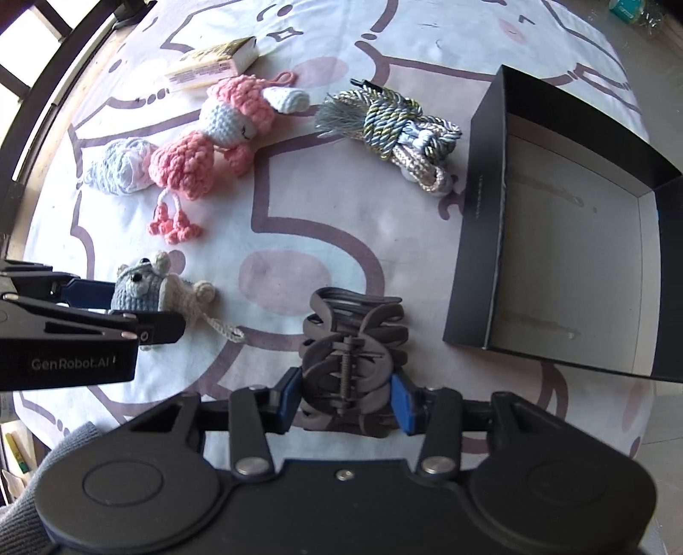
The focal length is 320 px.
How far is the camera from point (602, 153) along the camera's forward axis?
17.6 cm

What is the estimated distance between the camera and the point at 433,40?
0.223 m

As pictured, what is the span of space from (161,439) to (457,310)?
0.164m

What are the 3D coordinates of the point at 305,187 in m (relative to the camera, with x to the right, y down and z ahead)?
(-0.029, -0.076, 0.210)

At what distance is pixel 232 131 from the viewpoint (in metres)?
0.182

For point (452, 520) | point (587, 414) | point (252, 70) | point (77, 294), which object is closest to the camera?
point (452, 520)

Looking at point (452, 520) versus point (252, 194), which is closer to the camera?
point (452, 520)

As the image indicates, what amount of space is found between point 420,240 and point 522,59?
244 mm

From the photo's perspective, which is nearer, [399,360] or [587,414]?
[399,360]

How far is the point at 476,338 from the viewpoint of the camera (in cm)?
14.1

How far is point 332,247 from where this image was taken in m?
0.206

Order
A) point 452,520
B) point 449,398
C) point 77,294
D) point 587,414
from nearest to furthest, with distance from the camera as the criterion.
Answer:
1. point 452,520
2. point 449,398
3. point 77,294
4. point 587,414

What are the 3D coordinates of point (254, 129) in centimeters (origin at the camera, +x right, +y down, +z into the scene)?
(-6.5, -11.6, 19.3)

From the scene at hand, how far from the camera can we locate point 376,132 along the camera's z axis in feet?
0.607

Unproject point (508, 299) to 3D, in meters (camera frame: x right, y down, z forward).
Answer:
(0.109, 0.002, 0.197)

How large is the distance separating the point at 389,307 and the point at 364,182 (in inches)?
3.89

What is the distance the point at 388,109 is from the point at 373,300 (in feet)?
0.409

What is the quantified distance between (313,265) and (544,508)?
0.606 feet

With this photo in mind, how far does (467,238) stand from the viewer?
18.4cm

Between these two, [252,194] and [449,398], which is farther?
[252,194]

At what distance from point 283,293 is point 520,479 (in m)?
0.178

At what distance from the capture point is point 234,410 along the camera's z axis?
0.078m

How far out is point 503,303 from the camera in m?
0.197
